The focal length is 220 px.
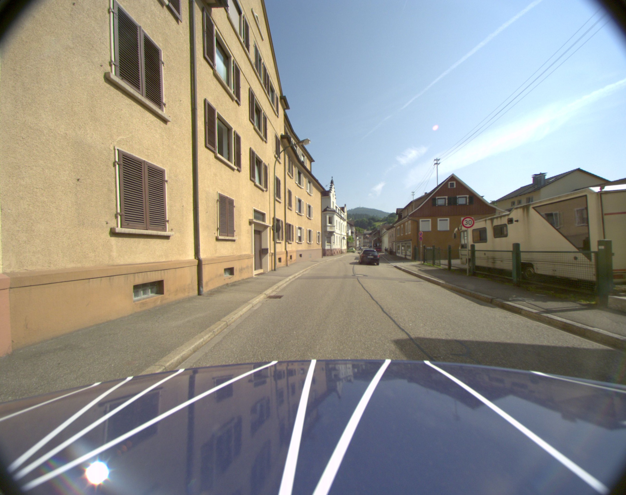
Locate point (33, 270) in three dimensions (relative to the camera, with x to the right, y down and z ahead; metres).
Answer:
(-3.98, 0.29, 3.12)

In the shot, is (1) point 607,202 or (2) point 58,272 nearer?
(2) point 58,272

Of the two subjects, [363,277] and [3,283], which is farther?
[363,277]

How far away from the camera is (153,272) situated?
16.3ft

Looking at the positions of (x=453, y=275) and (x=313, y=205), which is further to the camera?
(x=313, y=205)

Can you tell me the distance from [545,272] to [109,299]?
513 inches

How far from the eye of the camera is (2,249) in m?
2.85

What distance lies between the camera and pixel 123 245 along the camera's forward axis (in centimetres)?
440

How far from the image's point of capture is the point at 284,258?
16.5 metres

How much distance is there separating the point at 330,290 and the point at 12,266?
7.51 metres

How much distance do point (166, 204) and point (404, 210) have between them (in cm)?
3512

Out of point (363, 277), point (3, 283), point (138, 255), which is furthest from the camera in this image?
point (363, 277)

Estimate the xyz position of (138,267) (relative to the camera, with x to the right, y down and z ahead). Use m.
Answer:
(-3.77, 0.38, 4.72)

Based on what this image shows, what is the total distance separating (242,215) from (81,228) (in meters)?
6.23

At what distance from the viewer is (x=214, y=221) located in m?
7.50

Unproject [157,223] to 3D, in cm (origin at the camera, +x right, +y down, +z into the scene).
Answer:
(-366, -62, 512)

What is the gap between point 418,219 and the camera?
83.7ft

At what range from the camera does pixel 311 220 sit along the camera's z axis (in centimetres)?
2634

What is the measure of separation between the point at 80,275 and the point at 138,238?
1171 millimetres

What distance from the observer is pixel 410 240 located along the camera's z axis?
86.3 feet

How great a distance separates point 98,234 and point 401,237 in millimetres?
34124

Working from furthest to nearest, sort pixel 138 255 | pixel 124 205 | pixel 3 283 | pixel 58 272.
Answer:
pixel 138 255 → pixel 124 205 → pixel 58 272 → pixel 3 283

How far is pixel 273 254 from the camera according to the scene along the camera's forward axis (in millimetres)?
13925
